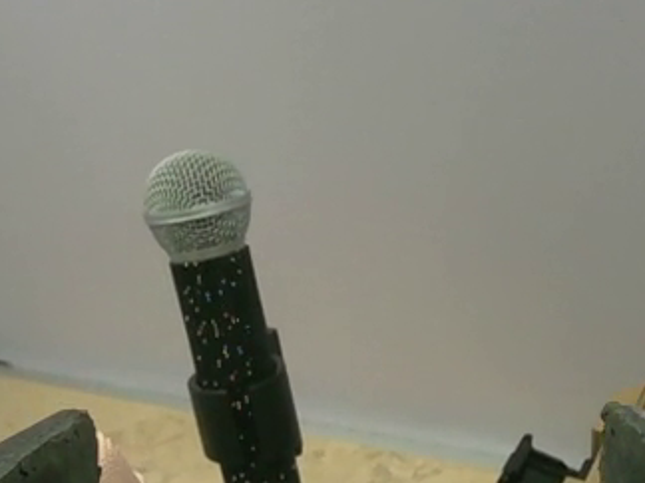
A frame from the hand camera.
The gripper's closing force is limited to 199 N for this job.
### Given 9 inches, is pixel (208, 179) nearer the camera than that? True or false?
False.

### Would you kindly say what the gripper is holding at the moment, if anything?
Nothing, as far as visible.

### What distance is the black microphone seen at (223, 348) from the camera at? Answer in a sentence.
Seen from the camera, the black microphone seen at (223, 348) lies at a depth of 16.1 inches.

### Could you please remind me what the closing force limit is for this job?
It is 199 N.

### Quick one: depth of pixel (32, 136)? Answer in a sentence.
From where the picture was taken, pixel (32, 136) is about 33.7 inches away.

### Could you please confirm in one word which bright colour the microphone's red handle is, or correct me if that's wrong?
Black

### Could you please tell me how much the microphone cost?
I'm sorry, but the photo can't show what the microphone cost.

